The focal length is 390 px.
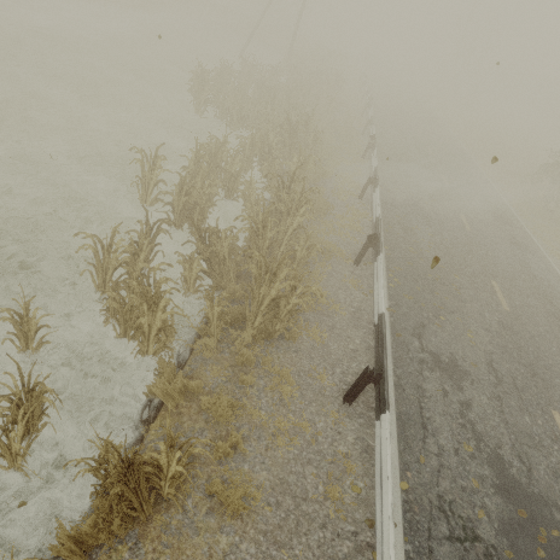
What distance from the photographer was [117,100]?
1681 cm

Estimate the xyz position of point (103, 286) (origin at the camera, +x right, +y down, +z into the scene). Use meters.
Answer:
(-3.33, 0.14, 6.92)

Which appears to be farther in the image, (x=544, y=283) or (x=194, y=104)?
(x=194, y=104)

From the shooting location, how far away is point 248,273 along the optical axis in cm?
927

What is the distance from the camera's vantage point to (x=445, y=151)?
2624cm

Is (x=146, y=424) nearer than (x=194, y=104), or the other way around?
(x=146, y=424)

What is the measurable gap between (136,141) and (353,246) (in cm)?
883

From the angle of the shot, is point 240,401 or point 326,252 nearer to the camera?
point 240,401

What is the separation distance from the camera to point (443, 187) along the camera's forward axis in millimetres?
19361

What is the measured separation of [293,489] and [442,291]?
25.0 feet

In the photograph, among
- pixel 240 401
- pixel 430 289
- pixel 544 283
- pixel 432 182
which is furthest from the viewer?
pixel 432 182

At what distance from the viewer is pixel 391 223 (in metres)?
14.0

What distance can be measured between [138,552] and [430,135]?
30.2 meters

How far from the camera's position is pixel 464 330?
9909 mm

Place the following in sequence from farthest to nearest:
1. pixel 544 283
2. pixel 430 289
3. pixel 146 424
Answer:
pixel 544 283
pixel 430 289
pixel 146 424

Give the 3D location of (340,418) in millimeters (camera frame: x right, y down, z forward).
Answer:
(1026, 2420, 6685)

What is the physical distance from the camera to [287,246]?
977 cm

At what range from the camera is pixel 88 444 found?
522 centimetres

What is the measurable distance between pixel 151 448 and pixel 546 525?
20.1 feet

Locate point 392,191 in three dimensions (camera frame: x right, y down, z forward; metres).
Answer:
(4.49, -3.54, 16.78)
